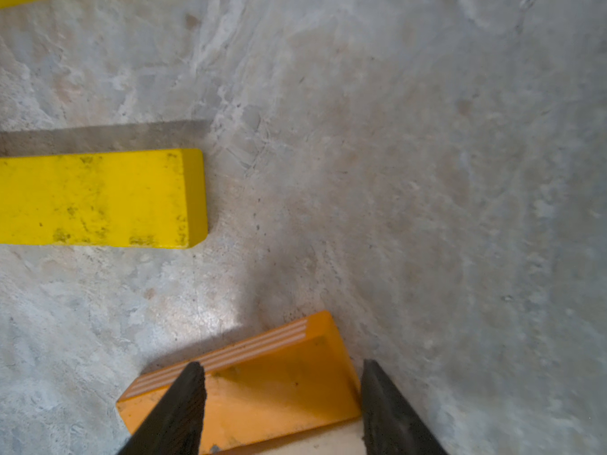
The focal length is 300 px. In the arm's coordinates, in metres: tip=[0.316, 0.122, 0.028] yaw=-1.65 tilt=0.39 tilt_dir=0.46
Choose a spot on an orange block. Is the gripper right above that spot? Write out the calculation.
Orange block: at (269, 382)
Going straight down, the gripper lands at: (280, 372)
Gap right in the picture ≈ -0.004 m
Gap up in the picture ≈ -0.004 m
Picture right, in the arm's axes = (cos(yaw), sin(yaw)) = (cos(-1.65), sin(-1.65)) = (-0.079, -0.997)
Picture up, in the arm's axes = (-sin(yaw), cos(yaw)) = (0.997, -0.079)
Move = gap right × picture right + gap up × picture up = -0.004 × (-0.079, -0.997) + (-0.004) × (0.997, -0.079) = (-0.004, 0.004) m
Target = tip + move = (0.316, 0.122) + (-0.004, 0.004) = (0.312, 0.126) m
Length of the move = √((-0.004)² + 0.004²) = 0.006 m
Lined up (within 0.02 m)? 0.006 < 0.02, so yes
